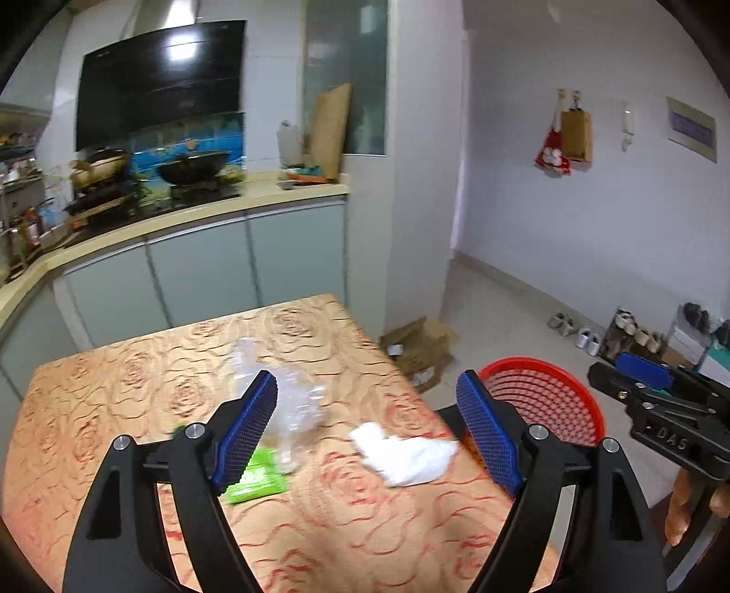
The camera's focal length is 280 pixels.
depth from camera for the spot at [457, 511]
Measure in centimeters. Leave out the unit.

18

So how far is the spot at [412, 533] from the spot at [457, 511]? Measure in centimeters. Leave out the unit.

4

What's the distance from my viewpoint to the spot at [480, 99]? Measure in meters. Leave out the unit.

1.62

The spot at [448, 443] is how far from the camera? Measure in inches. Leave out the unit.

9

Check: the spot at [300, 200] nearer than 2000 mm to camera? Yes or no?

Yes

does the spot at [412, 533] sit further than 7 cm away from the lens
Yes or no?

Yes

